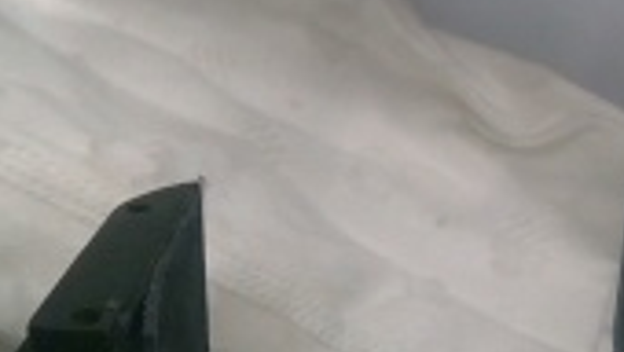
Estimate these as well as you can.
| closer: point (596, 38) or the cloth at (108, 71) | the cloth at (108, 71) |
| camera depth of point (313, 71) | 18.5 centimetres |
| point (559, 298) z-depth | 17.1 centimetres |
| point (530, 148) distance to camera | 19.0 centimetres |
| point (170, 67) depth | 17.1 centimetres |
